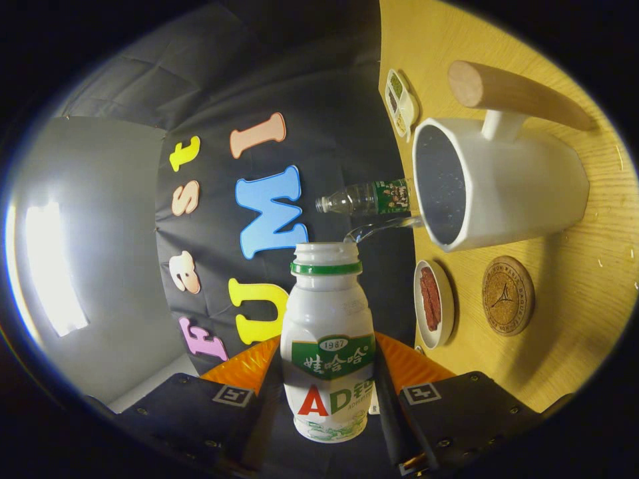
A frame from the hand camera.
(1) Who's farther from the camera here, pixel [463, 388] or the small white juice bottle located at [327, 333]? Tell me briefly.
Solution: The more distant is the small white juice bottle located at [327, 333].
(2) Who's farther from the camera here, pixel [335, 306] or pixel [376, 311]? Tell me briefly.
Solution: The more distant is pixel [376, 311].
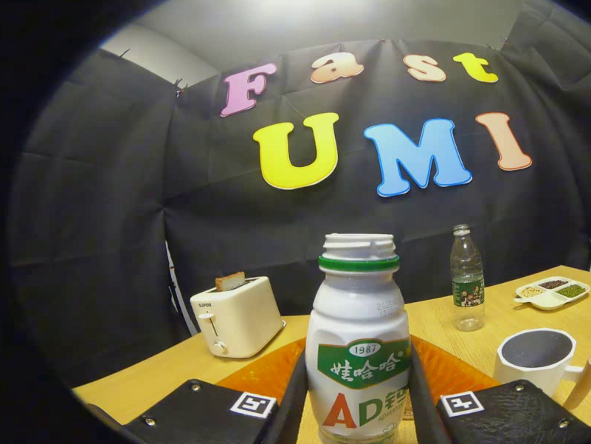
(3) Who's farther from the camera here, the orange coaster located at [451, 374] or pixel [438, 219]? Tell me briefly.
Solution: The more distant is pixel [438, 219].
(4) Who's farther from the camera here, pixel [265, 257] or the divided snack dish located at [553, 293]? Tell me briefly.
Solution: The more distant is pixel [265, 257].
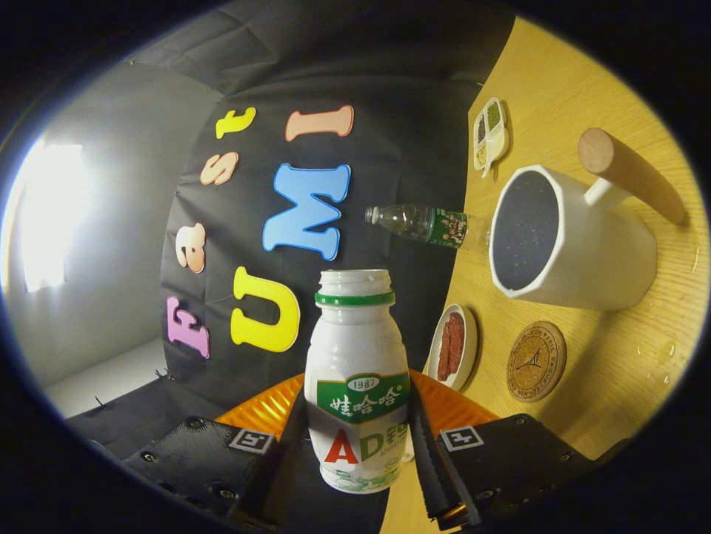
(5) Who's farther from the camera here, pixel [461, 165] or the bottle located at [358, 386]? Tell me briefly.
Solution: The more distant is pixel [461, 165].
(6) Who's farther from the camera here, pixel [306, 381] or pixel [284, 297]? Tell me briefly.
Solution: The more distant is pixel [284, 297].
